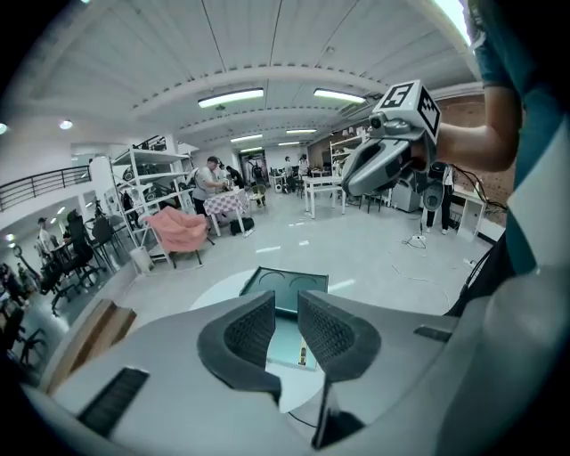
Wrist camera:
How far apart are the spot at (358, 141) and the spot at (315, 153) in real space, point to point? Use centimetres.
approximately 257.1 centimetres
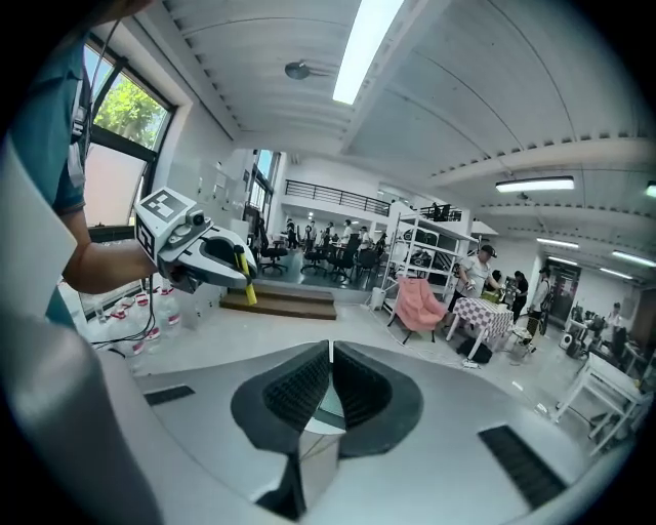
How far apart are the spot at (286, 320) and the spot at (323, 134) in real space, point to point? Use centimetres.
approximately 376.1 centimetres
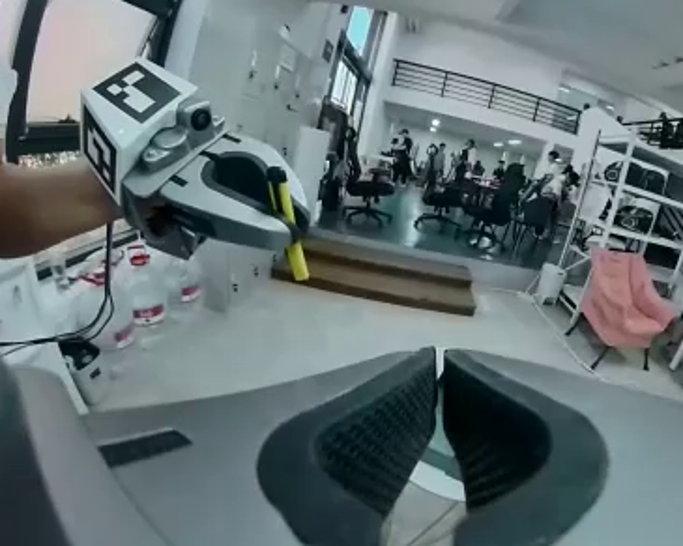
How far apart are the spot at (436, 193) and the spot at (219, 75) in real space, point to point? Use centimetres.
approximately 352.5 centimetres
